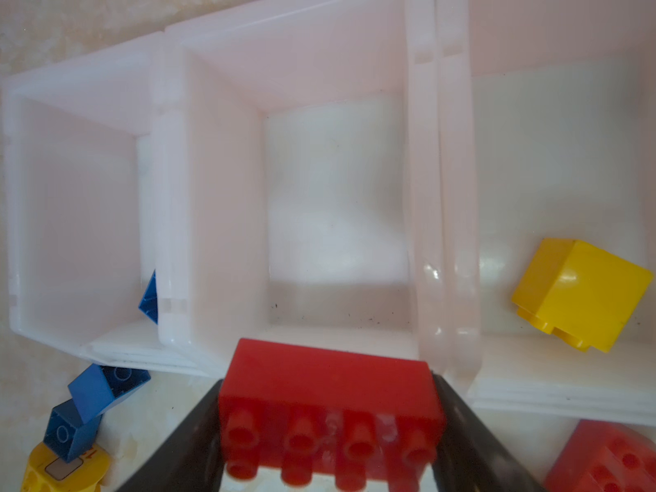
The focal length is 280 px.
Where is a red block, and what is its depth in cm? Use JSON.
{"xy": [340, 414], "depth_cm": 7.0}
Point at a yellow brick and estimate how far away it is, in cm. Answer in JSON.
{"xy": [578, 292], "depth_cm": 12.5}
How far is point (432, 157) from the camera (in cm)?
10.0
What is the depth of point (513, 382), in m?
0.12
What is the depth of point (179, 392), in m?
0.23
